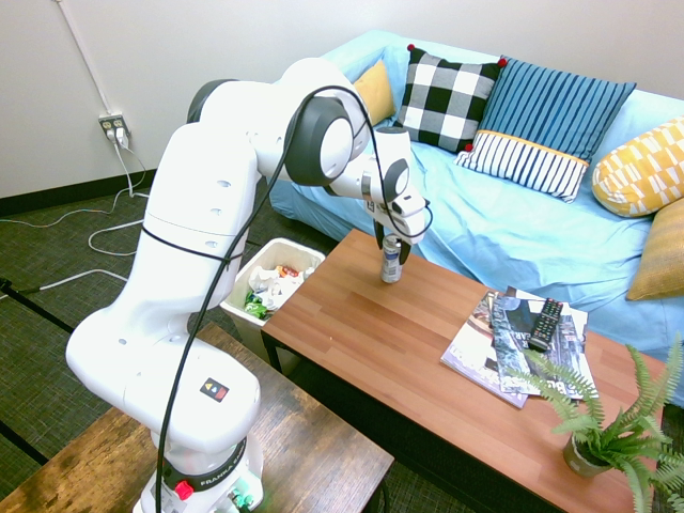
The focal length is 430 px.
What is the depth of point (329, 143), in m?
0.473
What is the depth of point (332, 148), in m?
0.478
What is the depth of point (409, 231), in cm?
97.3
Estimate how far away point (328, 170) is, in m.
0.489
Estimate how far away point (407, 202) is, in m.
0.958
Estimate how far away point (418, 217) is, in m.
0.969
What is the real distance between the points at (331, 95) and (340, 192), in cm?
36.3
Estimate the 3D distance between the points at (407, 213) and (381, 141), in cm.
16.8
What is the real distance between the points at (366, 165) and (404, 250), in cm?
27.5
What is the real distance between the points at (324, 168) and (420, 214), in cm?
52.9
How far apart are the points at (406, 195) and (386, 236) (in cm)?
19.1
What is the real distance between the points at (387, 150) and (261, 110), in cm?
43.2
